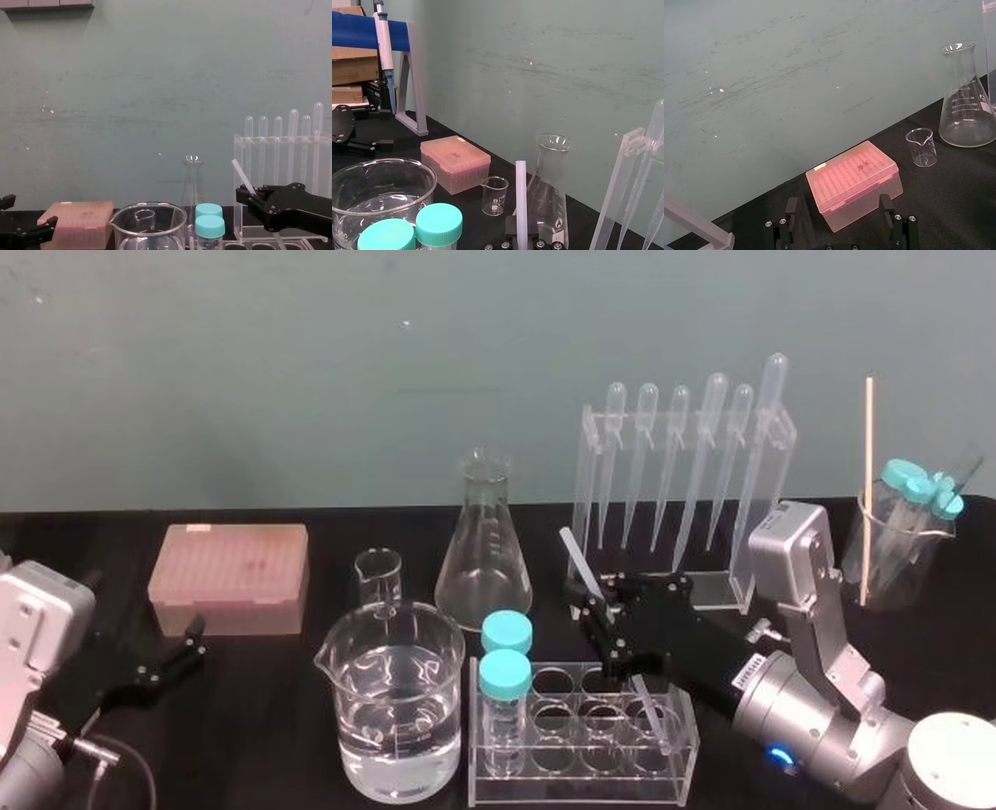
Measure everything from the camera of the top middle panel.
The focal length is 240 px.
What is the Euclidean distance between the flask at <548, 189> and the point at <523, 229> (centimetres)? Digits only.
14.1

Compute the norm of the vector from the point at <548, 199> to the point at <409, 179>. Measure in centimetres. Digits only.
15.9

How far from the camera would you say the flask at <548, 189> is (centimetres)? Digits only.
28.0

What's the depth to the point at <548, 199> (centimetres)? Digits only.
28.2

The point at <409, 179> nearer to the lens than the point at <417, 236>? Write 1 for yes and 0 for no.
0

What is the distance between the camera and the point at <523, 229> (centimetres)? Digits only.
14.7

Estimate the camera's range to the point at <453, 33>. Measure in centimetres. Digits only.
112.0

